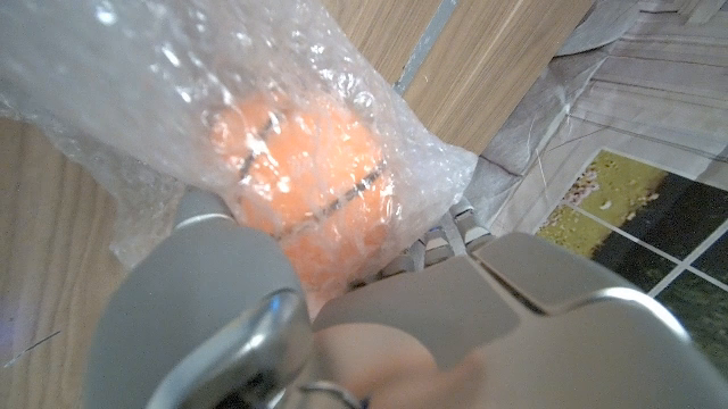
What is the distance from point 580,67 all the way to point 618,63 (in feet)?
0.128

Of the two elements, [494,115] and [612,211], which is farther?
[494,115]

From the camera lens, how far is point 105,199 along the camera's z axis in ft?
0.518

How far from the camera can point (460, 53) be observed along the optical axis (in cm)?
26.7

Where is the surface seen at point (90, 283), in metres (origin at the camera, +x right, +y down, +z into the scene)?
(-0.193, 0.048, 0.182)

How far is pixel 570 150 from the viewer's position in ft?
1.163

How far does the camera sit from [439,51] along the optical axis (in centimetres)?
24.8

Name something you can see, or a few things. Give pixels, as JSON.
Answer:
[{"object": "wrap", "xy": [171, 102]}, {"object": "ball", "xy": [303, 165]}]

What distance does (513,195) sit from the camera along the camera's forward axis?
0.401 meters

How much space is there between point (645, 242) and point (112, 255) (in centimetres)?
50.8

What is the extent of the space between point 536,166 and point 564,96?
100mm

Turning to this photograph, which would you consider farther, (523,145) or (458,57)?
(523,145)

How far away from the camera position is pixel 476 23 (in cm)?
25.5

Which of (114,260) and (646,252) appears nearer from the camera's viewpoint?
(114,260)

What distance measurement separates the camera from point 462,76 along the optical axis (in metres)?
0.292

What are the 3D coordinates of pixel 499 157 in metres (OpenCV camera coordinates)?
(0.236, -0.083, 0.423)

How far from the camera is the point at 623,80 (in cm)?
32.7

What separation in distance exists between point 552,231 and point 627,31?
0.261 m
